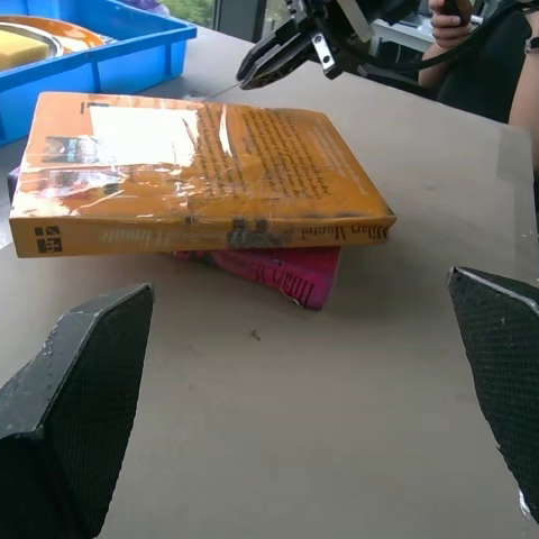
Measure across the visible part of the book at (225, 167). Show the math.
True size ≈ 20.5 cm
Endpoints: (19, 175), (359, 163)
Size in pixels = √((359 − 19)² + (175 − 163)²) = 340 px
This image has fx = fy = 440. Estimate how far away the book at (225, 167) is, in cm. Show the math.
Distance from the camera = focal length × true size / size in pixels = 440 × 20.5 / 340 = 26.5 cm
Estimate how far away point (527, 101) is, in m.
0.81
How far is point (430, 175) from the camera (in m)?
0.40
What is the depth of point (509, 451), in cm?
7.8
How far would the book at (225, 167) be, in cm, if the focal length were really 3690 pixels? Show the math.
Distance from the camera = focal length × true size / size in pixels = 3690 × 20.5 / 340 = 222.5 cm
